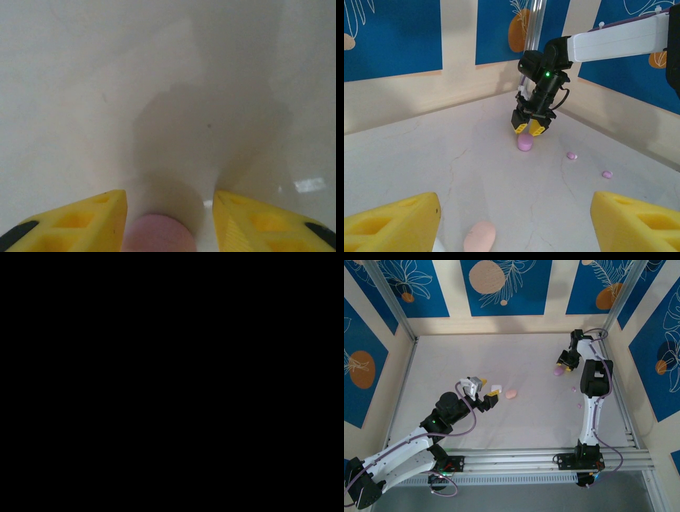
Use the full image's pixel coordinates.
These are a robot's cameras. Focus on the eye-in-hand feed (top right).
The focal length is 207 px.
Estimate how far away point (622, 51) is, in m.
0.364
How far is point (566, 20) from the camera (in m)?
0.751
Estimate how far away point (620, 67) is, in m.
0.669
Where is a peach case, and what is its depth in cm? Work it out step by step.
Location: (479, 237)
Edges: (466, 236), (495, 236)
Apparent size = 495 - 466 = 29 px
True size: about 4.7 cm
Depth = focal length * true size / apparent size = 207 * 4.7 / 29 = 33.5 cm
